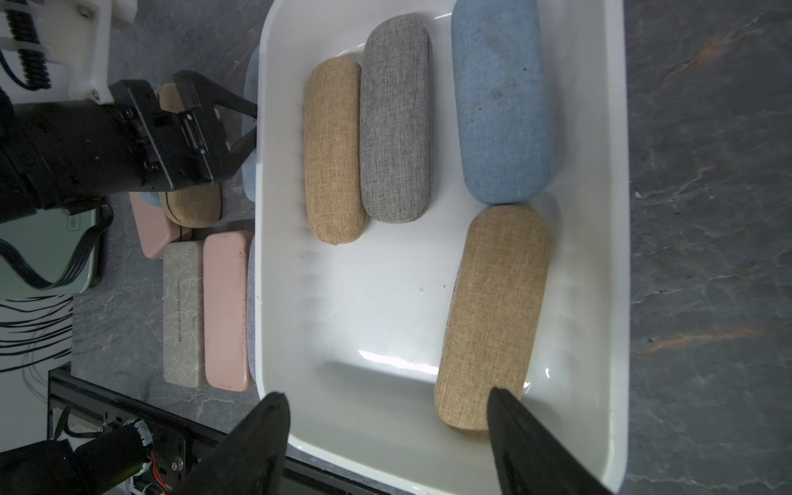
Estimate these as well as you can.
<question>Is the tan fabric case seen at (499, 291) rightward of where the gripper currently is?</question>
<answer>Yes.</answer>
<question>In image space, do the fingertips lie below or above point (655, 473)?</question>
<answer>Above.</answer>
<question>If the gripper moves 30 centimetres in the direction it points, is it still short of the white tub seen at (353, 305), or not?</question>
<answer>No.</answer>
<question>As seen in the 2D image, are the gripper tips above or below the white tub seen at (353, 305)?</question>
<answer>Below.</answer>
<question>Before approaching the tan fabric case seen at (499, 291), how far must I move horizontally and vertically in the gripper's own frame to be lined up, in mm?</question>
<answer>Right 76 millimetres / down 24 millimetres.</answer>
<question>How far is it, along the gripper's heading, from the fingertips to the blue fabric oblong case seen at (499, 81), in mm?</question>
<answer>158 millimetres.</answer>
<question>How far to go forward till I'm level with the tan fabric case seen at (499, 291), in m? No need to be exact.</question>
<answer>0.10 metres.</answer>
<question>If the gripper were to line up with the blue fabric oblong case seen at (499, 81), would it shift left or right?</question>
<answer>Right.</answer>
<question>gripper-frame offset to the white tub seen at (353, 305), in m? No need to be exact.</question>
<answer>Left 0.04 metres / down 0.08 metres / forward 0.16 metres.</answer>
